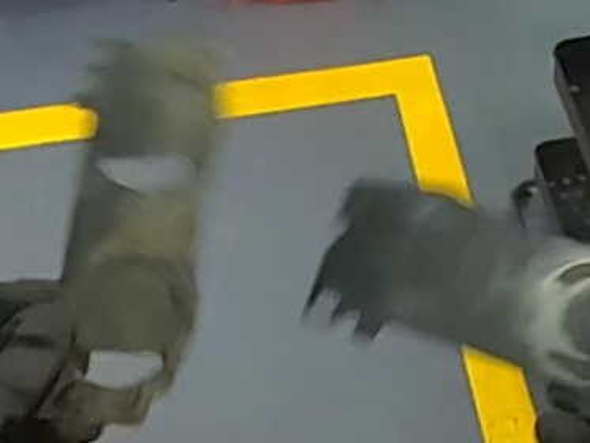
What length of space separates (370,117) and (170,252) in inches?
77.21

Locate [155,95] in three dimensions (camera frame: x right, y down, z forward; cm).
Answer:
(-4.7, -4.3, 32.6)

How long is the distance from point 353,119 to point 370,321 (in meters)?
1.924

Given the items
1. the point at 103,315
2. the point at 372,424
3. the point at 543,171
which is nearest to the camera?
the point at 103,315

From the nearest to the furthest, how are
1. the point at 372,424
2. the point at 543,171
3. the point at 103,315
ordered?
the point at 103,315 < the point at 372,424 < the point at 543,171

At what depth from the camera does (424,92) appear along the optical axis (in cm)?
221.1

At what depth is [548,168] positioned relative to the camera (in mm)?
1932

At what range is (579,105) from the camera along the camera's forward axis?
1.682m

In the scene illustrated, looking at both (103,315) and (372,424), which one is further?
(372,424)

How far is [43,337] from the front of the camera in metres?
0.303

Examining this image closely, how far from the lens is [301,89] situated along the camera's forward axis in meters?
2.253

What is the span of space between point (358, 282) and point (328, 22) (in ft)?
7.677

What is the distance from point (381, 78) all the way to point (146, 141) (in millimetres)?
1981

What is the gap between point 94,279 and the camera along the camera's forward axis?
0.317 metres

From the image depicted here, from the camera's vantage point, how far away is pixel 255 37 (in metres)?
2.629

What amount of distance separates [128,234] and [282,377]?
4.610ft

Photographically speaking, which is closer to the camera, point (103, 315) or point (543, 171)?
point (103, 315)

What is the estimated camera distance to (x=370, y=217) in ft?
1.104

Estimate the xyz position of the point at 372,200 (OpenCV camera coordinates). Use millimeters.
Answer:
(28, -8, 335)

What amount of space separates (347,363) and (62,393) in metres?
1.405

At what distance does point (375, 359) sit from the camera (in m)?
1.677

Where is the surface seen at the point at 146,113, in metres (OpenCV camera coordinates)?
(-0.050, -0.037, 0.325)
